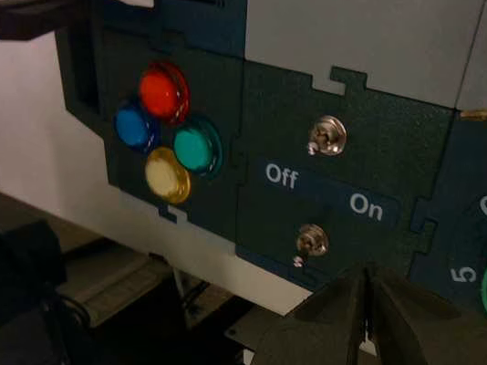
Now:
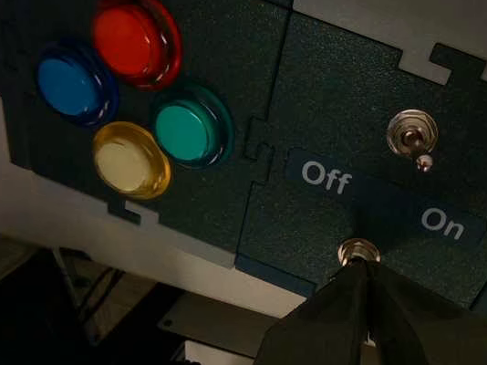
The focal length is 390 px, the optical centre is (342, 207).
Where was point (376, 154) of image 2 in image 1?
[310, 154]
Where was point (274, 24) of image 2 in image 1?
[236, 70]
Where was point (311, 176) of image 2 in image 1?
[272, 176]
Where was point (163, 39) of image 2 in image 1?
[177, 90]
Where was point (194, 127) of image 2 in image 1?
[197, 145]
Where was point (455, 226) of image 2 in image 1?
[376, 208]
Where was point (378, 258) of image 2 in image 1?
[327, 241]
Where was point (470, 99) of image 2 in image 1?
[362, 103]
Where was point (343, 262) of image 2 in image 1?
[301, 245]
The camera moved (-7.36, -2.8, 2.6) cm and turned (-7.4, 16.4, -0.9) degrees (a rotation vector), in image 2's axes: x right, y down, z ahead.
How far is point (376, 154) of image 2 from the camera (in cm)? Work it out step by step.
Same point in image 1: (310, 154)
Lens distortion: small
With the camera's turn undone = (310, 154) rotated by (7.4, -16.4, 0.9) degrees = (190, 94)
Disparity in x = 190 - 376 = -186 px
Pixels from centre = 190 - 342 = -152 px
Depth = (focal length * move right - pixels from centre * move ahead) / disparity = (390 * (-7.36) - (-152) * 2.6) / (-186) = (-2870.4 - (-395.2)) / (-186) = -2475.2 / (-186) = 13.3 cm
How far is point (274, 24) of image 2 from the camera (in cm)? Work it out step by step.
Same point in image 1: (236, 70)
Lens distortion: small
With the camera's turn undone = (236, 70) rotated by (7.4, -16.4, 0.9) degrees = (93, -17)
Disparity in x = 93 - 274 = -181 px
Pixels from centre = 93 - 342 = -249 px
Depth = (focal length * move right - pixels from centre * move ahead) / disparity = (390 * (-7.36) - (-249) * 2.6) / (-181) = (-2870.4 - (-647.4)) / (-181) = -2223 / (-181) = 12.3 cm
